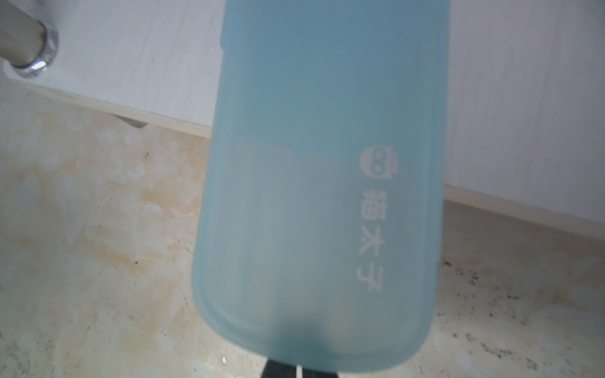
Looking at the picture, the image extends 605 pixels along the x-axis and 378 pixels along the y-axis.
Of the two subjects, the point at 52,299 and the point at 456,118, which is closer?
the point at 456,118

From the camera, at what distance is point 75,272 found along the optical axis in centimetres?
17.4

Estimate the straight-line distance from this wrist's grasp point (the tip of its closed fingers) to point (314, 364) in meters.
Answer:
0.025

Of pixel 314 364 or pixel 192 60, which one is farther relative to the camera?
pixel 192 60

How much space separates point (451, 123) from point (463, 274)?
95mm

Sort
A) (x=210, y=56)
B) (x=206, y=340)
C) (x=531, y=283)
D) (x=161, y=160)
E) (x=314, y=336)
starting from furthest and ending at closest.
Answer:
(x=161, y=160), (x=206, y=340), (x=531, y=283), (x=210, y=56), (x=314, y=336)

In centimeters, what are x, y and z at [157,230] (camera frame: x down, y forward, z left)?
(2.3, 16.6, 11.1)

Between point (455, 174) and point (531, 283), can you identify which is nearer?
point (455, 174)

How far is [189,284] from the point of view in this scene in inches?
6.16

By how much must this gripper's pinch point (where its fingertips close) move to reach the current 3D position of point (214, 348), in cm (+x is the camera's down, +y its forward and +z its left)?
(4.7, 5.3, 6.0)

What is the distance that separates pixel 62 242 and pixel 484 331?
31.7 centimetres

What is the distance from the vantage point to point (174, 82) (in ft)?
0.329

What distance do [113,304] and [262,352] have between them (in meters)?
0.164

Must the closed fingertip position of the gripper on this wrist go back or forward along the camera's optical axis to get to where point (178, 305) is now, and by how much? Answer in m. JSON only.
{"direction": "forward", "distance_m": 0.061}

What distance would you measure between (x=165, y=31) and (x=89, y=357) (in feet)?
0.730

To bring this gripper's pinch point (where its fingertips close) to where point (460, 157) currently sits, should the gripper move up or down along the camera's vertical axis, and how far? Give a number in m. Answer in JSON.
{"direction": "up", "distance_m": 0.065}

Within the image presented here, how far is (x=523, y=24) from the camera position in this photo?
77 millimetres

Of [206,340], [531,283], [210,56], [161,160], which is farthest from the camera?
[161,160]

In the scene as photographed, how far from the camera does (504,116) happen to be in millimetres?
75

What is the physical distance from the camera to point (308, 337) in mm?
70

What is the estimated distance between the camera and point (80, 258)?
17.5 centimetres

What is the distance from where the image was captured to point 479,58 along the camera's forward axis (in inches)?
3.10

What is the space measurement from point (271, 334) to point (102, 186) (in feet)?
0.646

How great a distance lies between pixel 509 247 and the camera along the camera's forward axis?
0.125m

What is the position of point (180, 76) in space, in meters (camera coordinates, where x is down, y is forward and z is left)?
(-0.054, 0.100, 0.056)

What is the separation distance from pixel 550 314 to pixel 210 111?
208mm

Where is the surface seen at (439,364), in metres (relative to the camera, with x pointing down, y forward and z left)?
(0.091, 0.125, -0.083)
